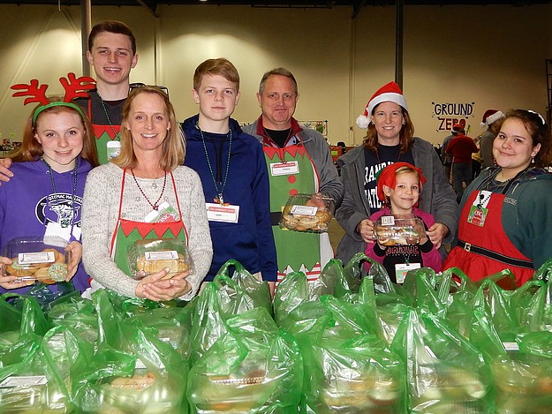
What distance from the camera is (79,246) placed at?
181 centimetres

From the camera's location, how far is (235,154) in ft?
7.55

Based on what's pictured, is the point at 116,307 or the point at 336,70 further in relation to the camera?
the point at 336,70

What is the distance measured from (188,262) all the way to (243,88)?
535 inches

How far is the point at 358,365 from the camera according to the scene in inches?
45.6

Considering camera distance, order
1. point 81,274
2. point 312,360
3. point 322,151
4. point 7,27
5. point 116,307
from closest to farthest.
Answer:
1. point 312,360
2. point 116,307
3. point 81,274
4. point 322,151
5. point 7,27

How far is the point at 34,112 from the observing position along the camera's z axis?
1.99 metres

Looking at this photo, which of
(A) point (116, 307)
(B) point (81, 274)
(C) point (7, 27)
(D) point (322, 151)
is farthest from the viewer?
(C) point (7, 27)

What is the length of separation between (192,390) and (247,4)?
47.4 ft

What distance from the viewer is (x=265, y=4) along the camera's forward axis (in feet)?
46.4

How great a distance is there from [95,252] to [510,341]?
4.26 ft

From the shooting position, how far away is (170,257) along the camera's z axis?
1630 millimetres

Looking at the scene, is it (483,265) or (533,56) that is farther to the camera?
(533,56)

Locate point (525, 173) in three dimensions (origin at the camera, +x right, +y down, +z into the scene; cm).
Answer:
(110, -15, 227)

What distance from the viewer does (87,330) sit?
1.33 m

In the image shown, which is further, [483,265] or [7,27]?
[7,27]

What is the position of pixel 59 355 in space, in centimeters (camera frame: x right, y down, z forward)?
(-51, 35, 121)

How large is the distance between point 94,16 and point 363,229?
13.6m

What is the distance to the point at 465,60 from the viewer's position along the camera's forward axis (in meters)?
14.7

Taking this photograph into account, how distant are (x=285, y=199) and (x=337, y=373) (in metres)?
1.65

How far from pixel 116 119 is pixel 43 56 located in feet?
25.8

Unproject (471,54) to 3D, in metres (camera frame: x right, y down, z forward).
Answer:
(5.60, -4.38, 14.72)

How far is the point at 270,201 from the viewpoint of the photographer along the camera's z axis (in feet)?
9.07
